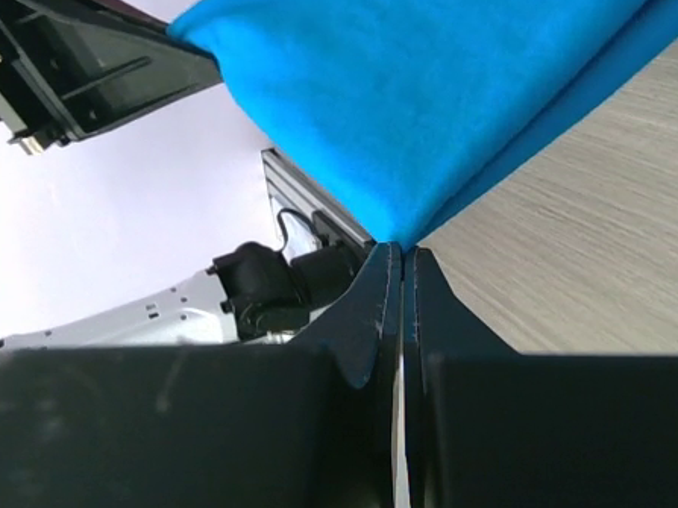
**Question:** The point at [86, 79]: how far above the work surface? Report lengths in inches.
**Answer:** about 8.5 in

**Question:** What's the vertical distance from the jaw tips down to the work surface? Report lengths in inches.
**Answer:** about 6.4 in

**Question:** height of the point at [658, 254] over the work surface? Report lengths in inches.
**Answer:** about 0.0 in

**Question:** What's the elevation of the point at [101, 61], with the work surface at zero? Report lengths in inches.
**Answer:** about 8.2 in

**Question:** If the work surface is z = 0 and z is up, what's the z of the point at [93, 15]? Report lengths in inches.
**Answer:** about 8.1 in

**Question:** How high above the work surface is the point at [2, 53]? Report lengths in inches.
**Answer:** about 9.7 in

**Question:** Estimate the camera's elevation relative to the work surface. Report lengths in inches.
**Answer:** about 8.8 in

